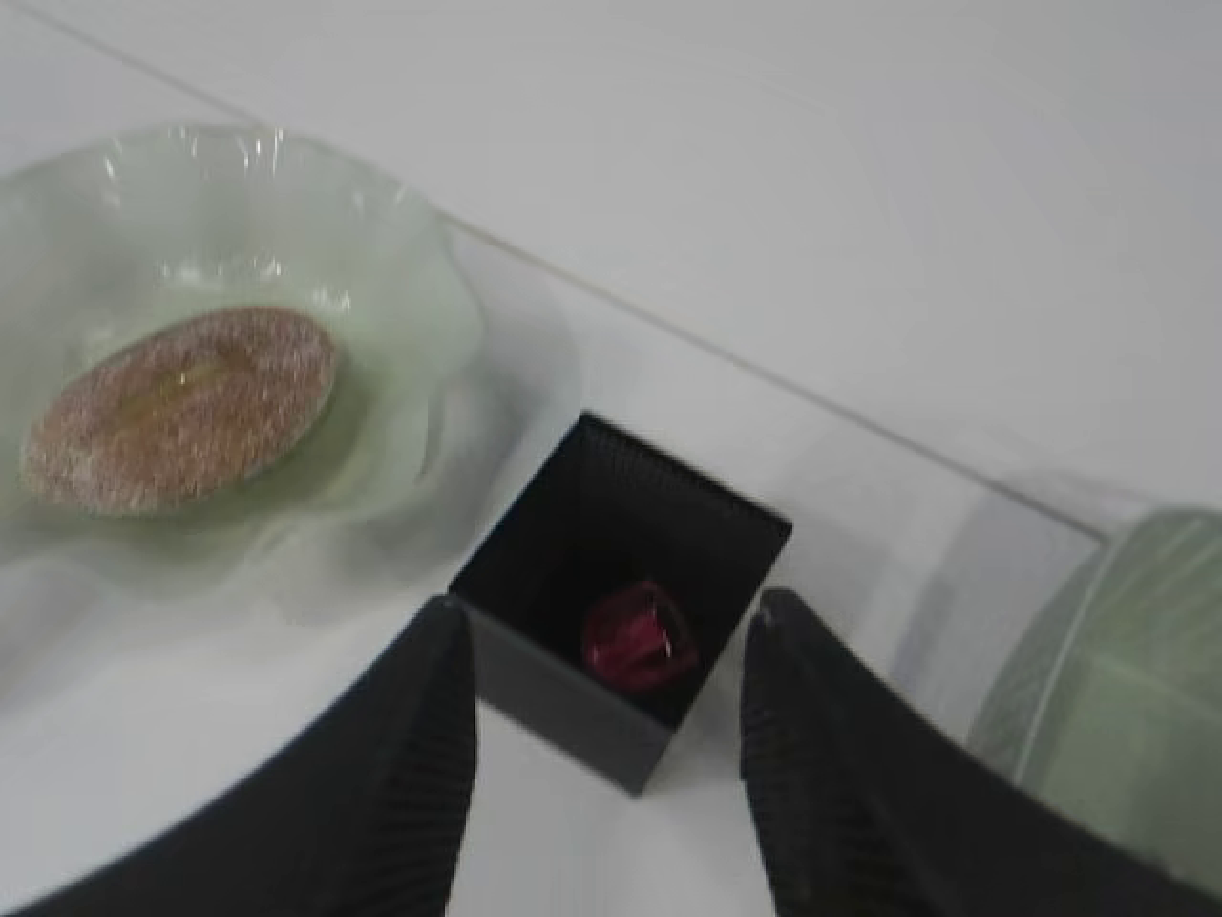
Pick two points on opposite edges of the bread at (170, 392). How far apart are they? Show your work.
True span ≈ 5.8 cm
Edge pixels: (147, 339), (213, 491)
Span in pixels = √((213 − 147)² + (491 − 339)²) = 166 px
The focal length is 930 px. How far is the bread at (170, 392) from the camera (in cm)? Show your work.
Distance from the camera = focal length × true span / span in pixels = 930 × 5.8 / 166 = 32.5 cm
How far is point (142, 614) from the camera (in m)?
0.35
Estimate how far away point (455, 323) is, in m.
0.37
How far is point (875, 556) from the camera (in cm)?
37.8
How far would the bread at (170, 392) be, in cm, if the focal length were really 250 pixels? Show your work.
Distance from the camera = focal length × true span / span in pixels = 250 × 5.8 / 166 = 8.7 cm
